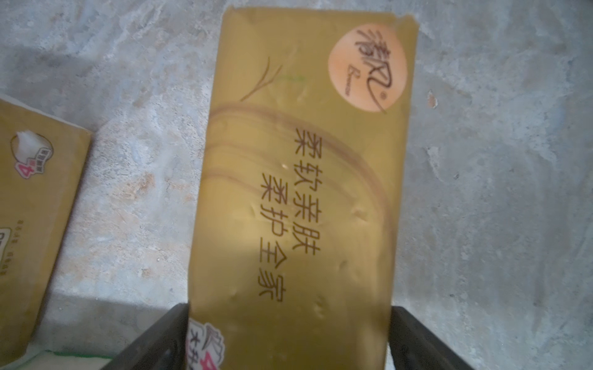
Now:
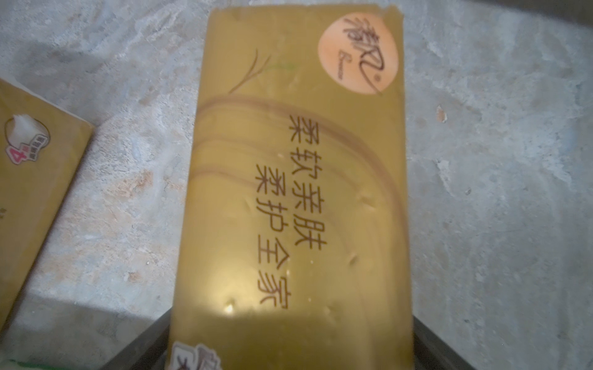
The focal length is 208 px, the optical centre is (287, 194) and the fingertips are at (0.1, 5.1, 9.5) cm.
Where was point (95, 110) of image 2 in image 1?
[91, 115]
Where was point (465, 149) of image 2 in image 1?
[455, 134]
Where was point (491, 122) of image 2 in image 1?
[481, 105]
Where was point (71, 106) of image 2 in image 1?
[67, 112]
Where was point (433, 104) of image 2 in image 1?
[424, 90]
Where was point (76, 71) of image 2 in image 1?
[66, 76]
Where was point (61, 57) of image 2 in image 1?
[50, 61]
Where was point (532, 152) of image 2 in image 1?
[520, 134]
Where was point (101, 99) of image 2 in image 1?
[95, 104]
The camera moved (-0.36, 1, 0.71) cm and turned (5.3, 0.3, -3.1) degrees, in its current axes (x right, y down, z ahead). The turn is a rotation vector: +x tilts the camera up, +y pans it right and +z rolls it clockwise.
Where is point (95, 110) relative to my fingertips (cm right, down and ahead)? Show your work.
In image 1: (91, 115)
Lens distortion: small
Corrected for the turn = (91, 115) rotated by (-5.3, -0.3, 3.1) degrees = (99, 126)
Parallax in y = 126 - 110 = 16 px
Pixels from centre = 126 - 194 = -68 px
Depth = (focal length × move down - pixels from centre × move ahead) / parallax = (208 × 1 - (-68) × 0.71) / 16 = (208 - (-48.28)) / 16 = 256.28 / 16 = 16.0 cm
Right of the camera ≈ -14.8 cm
Down from the camera ≈ -6.1 cm
From the fingertips = (right, down, depth) - fingertips = (-14.8, -6.1, 16.0) - (0.1, 5.1, 9.5) = (-14.9, -11.2, 6.5) cm
Would closing now pinch that exact spot? no
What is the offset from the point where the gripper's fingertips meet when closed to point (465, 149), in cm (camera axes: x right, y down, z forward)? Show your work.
In image 1: (455, 134)
Lens distortion: small, but non-square pixels can throw off triangulation
Depth by eye ≈ 14.9 cm
Right of the camera = (x - centre x) × depth / focal length = (465 - 287) × 14.9 / 208 = 12.8 cm
Down from the camera = (y - centre y) × depth / focal length = (149 - 194) × 14.9 / 208 = -3.2 cm
From the fingertips = (right, down, depth) - fingertips = (12.8, -3.2, 14.9) - (0.1, 5.1, 9.5) = (12.7, -8.3, 5.4) cm
Would closing now pinch that exact spot? no
